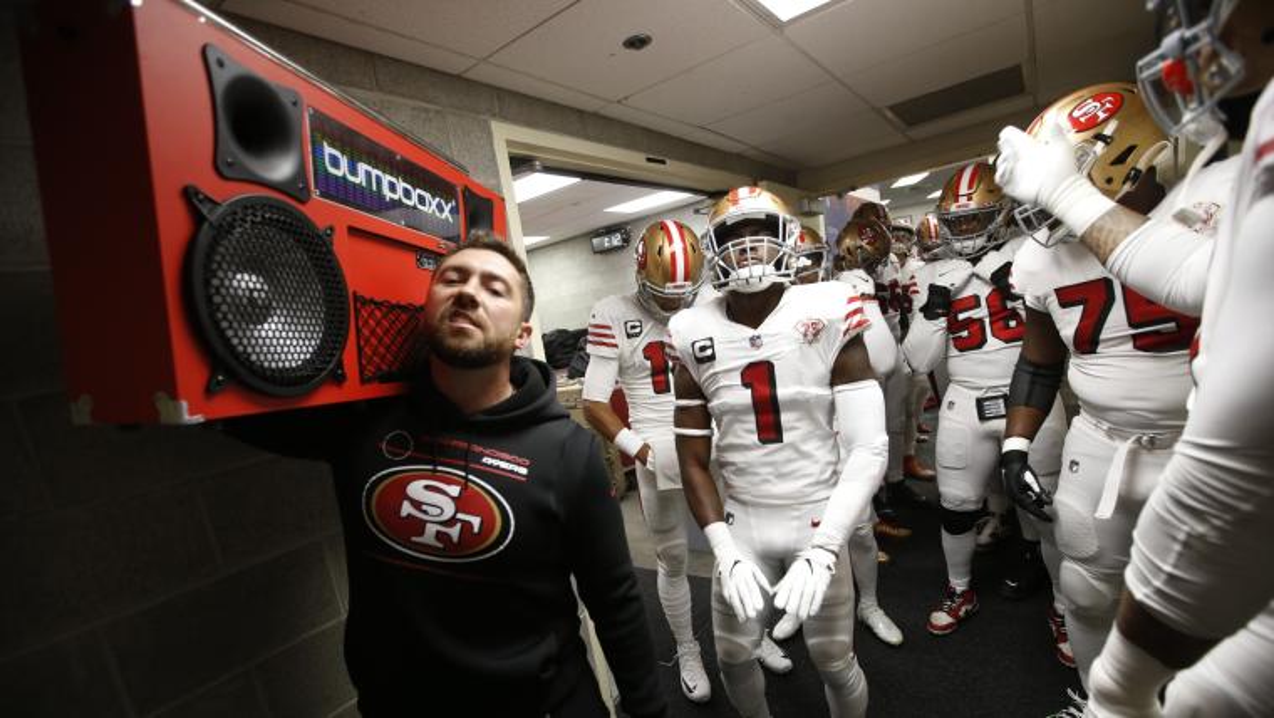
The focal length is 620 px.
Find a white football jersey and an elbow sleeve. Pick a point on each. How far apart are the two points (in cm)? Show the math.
White football jersey: at (773, 390), depth ≈ 136.5 cm
Elbow sleeve: at (857, 460), depth ≈ 129.7 cm
Gap in the image plane ≈ 21.6 cm
Depth gap = 136.5 − 129.7 = 6.8 cm
Straight-line distance = √(gap in the image plane² + depth gap²) = √(21.6² + 6.8²) = 22.6 cm
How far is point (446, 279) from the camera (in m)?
1.082
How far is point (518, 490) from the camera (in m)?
1.019
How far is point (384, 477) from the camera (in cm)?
101.9
